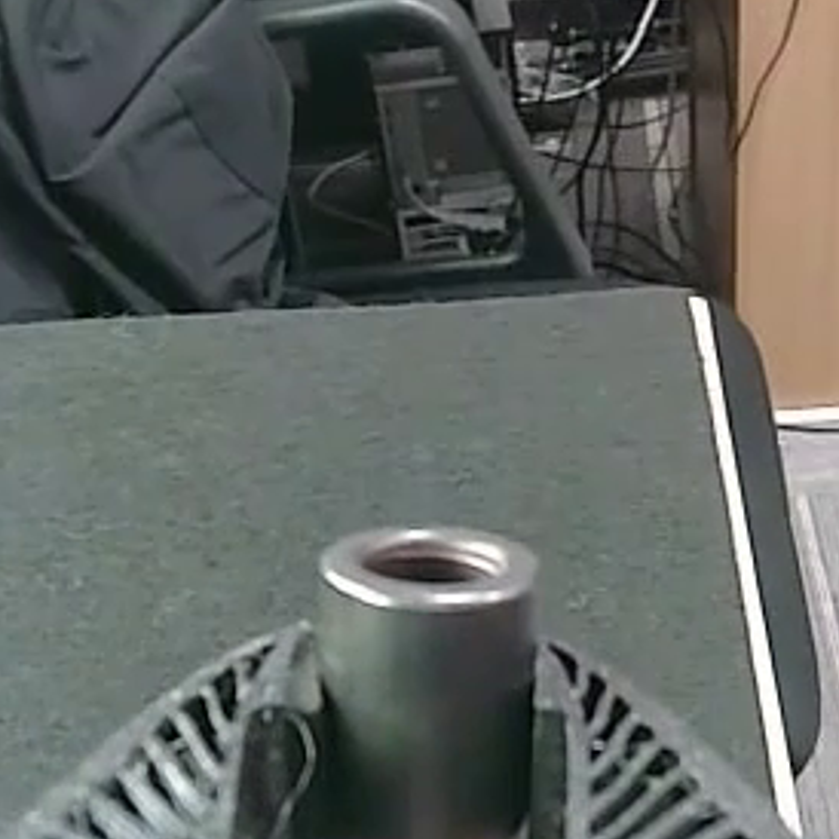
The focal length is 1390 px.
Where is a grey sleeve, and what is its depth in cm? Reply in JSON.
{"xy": [424, 760], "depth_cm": 12.0}
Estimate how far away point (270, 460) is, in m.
0.327
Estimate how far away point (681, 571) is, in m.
0.265
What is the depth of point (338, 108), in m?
1.084
